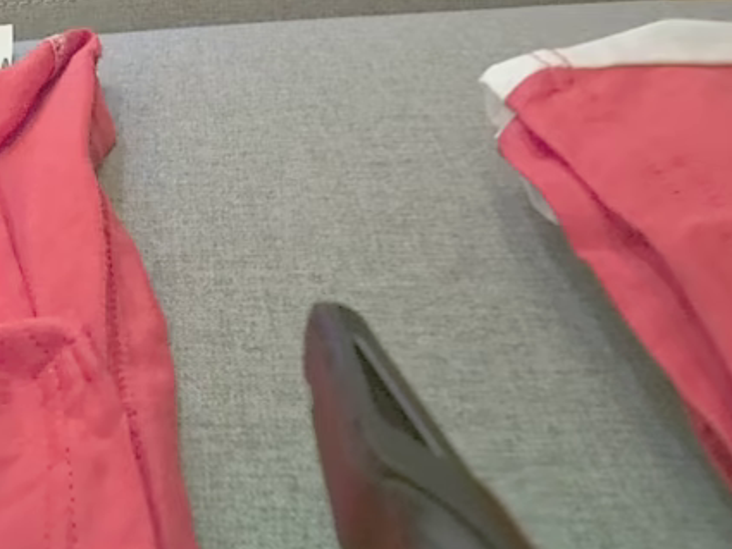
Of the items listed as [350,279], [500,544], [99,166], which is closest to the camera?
[500,544]

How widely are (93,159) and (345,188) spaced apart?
2.57 inches

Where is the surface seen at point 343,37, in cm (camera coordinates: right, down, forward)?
(-0.8, -8.5, 31.2)

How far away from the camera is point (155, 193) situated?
0.212 m

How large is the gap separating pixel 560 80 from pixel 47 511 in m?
0.147

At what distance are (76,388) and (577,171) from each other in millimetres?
107

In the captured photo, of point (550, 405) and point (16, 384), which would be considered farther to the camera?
point (550, 405)

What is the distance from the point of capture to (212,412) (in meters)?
0.160

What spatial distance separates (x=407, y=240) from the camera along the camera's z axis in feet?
0.676

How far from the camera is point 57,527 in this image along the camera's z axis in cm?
12.4

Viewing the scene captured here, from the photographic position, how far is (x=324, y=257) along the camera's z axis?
0.649 feet

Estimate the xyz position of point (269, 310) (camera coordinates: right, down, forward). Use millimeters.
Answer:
(-20, 8, 182)

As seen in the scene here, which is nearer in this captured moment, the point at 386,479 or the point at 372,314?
the point at 386,479

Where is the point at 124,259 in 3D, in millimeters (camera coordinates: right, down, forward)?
(-51, -3, 177)

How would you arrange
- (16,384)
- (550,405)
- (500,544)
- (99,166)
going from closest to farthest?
1. (500,544)
2. (16,384)
3. (550,405)
4. (99,166)

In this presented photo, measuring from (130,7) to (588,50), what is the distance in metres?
0.287

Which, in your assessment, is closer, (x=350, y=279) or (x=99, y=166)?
(x=350, y=279)

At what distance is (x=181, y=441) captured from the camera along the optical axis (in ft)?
0.504

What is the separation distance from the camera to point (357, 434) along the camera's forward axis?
3.49 inches

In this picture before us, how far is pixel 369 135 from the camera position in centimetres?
24.3

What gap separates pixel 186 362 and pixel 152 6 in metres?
0.318

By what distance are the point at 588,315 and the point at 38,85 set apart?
0.155m

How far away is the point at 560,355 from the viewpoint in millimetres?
183
